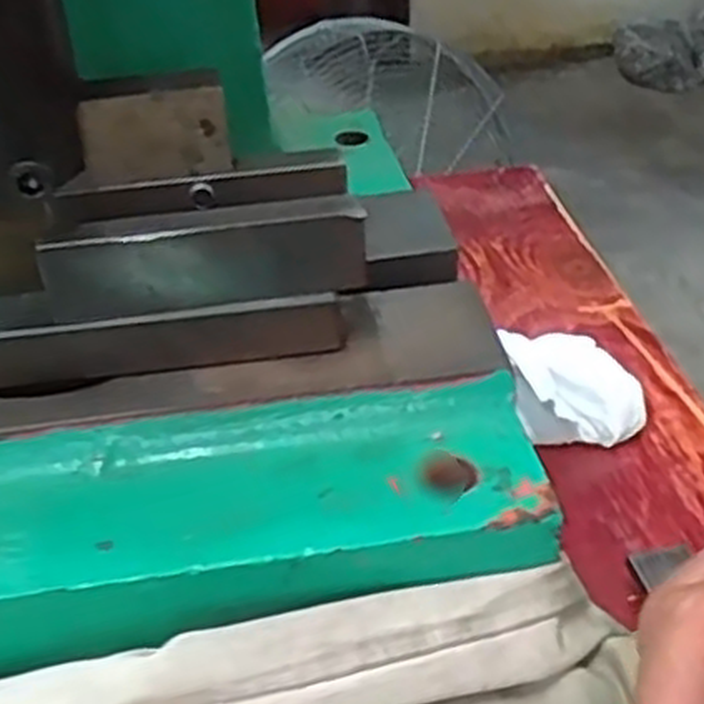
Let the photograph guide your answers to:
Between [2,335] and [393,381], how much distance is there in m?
0.105

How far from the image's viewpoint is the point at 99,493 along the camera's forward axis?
10.29 inches

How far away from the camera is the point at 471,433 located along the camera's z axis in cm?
27.7

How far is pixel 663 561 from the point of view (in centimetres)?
29.7

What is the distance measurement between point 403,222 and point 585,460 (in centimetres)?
10.4

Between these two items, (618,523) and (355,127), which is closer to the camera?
(618,523)

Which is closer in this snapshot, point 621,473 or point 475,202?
point 621,473

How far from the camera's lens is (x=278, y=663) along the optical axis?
235 mm

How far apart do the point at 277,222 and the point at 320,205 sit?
1.3 cm

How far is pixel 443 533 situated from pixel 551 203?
0.941 feet

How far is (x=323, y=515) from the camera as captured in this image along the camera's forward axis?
257 mm

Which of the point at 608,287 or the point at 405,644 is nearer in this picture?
the point at 405,644

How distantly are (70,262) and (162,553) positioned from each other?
0.078 meters

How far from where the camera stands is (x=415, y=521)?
10.03 inches

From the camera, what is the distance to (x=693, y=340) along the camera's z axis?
175.3 cm

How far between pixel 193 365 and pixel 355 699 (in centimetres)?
10.0

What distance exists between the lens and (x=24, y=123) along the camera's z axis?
25.4cm

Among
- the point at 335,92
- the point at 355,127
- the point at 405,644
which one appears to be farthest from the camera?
the point at 335,92

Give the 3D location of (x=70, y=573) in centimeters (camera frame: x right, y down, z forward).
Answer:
(-6.7, 5.3, 24.1)

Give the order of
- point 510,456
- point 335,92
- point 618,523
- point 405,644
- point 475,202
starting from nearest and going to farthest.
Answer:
point 405,644, point 510,456, point 618,523, point 475,202, point 335,92

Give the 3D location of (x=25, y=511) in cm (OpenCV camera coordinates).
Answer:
(-8.2, 4.0, 25.5)

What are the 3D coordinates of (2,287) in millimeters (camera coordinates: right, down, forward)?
(-100, -19, 289)

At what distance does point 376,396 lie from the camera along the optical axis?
279mm
